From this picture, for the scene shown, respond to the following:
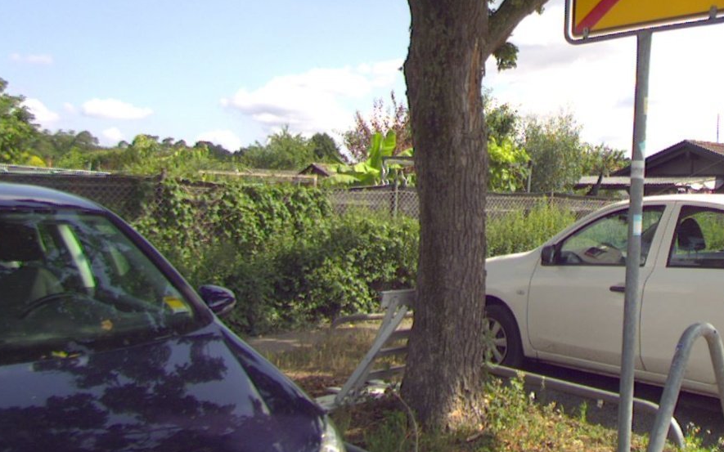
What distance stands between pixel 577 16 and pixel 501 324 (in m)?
3.17

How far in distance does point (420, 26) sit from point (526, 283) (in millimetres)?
2619

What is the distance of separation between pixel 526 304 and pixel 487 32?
257 cm

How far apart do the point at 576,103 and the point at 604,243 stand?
15.1m

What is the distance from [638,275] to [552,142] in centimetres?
1488

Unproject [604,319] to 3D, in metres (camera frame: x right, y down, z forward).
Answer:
(1.79, 0.67, 5.80)

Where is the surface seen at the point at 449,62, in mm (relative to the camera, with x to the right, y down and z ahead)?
(503, -880, 4488)

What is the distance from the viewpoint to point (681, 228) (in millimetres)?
5559

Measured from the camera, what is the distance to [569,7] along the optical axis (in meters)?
3.97

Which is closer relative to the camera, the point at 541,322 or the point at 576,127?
the point at 541,322

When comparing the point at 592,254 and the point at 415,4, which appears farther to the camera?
the point at 592,254

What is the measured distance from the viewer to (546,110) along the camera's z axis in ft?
69.3

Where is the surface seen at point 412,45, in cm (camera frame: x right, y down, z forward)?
(31, -100, 462)

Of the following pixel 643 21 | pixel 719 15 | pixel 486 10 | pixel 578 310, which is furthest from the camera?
pixel 578 310

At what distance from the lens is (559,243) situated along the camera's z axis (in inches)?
239

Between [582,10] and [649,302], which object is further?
[649,302]

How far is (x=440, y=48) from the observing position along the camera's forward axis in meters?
4.50

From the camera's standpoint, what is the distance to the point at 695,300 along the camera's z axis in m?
5.24

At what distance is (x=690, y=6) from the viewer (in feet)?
11.3

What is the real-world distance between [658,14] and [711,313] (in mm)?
2346

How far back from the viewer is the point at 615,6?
380 centimetres

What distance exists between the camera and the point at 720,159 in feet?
70.1

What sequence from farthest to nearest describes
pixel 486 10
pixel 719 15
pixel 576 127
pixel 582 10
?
1. pixel 576 127
2. pixel 486 10
3. pixel 582 10
4. pixel 719 15
